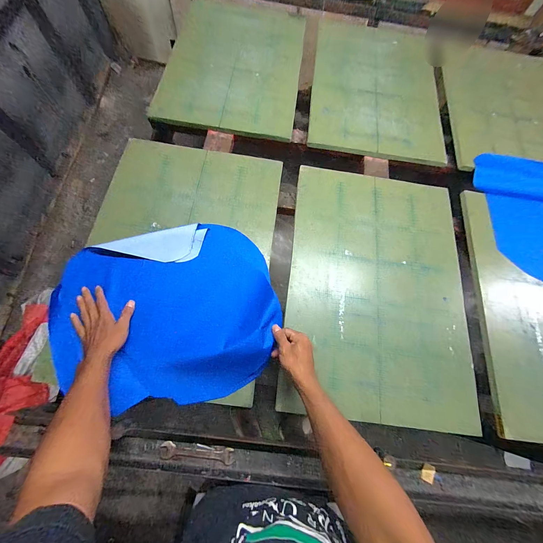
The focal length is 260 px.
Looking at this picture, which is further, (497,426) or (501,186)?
(501,186)

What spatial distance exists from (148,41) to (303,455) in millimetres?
2507

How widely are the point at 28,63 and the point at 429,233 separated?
2.083 meters

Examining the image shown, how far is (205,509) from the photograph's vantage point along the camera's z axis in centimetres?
44.7

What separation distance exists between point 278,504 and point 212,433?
19.2 centimetres

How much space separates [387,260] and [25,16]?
6.799 feet

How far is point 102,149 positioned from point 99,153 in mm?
54

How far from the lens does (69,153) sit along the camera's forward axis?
1.604m

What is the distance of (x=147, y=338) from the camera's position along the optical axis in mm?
555

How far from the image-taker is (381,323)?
61.9cm

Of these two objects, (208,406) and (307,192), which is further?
(307,192)

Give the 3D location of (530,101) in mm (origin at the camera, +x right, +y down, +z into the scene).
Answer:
(959, -629, 962)

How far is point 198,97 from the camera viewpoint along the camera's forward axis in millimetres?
802

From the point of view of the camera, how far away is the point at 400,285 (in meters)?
0.656

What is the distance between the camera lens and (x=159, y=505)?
0.434 m

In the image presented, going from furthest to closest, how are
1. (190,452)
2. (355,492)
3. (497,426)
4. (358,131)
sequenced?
(358,131), (497,426), (190,452), (355,492)

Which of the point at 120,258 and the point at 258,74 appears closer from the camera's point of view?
the point at 120,258

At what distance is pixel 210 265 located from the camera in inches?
25.18

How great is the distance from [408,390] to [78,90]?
7.896 feet

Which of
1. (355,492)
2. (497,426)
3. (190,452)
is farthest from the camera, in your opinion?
(497,426)

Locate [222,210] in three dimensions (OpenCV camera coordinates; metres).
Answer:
(-0.129, -0.162, 0.689)

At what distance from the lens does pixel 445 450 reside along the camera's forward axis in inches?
21.55

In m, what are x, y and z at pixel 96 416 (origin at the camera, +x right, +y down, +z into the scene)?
(-0.253, 0.209, 0.375)
